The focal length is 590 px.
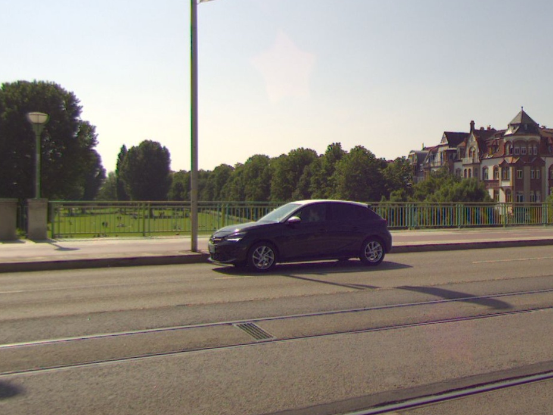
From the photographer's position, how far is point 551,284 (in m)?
8.20

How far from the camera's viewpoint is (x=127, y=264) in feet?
42.4

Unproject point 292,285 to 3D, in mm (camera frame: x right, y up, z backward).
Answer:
(275, -1156, -9182)

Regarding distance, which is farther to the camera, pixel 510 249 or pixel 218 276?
pixel 510 249

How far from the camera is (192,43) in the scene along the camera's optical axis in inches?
588

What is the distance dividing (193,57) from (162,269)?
5.45 m

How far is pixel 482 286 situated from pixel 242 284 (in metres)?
3.76

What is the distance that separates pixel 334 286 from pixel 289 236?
409 centimetres

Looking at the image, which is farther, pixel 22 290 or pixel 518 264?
pixel 518 264

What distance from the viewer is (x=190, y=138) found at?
1488 cm

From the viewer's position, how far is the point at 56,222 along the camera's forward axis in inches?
728

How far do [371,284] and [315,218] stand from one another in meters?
4.10

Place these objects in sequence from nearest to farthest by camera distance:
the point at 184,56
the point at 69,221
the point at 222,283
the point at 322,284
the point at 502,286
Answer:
the point at 502,286, the point at 322,284, the point at 222,283, the point at 184,56, the point at 69,221

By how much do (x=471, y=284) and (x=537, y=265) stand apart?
3.71m

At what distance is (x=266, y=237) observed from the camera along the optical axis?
12258 millimetres

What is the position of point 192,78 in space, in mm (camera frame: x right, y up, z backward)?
(-1993, 3033, -14886)

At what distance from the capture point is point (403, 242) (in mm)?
13207

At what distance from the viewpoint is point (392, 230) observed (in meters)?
13.2

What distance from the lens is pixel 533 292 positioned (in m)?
7.62

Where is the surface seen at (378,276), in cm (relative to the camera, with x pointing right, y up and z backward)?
(181, -118, -1034)

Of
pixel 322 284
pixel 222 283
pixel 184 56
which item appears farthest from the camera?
pixel 184 56

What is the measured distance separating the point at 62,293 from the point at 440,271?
619 cm

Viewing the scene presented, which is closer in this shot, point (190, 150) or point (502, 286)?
point (502, 286)
